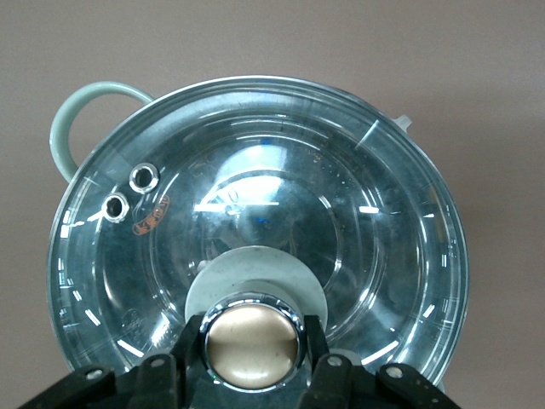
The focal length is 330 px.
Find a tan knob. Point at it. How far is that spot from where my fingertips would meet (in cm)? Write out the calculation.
Where the fingertips would meet: pixel (254, 333), depth ≈ 16.4 cm
Tan knob: pixel (251, 345), depth ≈ 13.1 cm
Ahead = object depth − fingertip depth = 13.1 − 16.4 = -3.3 cm
Right of the fingertips ≈ 0.1 cm
Down from the fingertips ≈ -0.8 cm
Total distance = √(ahead² + right² + down²) = √((-3.3)² + 0.1² + (-0.8)²) = 3.4 cm
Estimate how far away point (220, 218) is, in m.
0.227
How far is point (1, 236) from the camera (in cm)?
31.8
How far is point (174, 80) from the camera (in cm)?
30.2
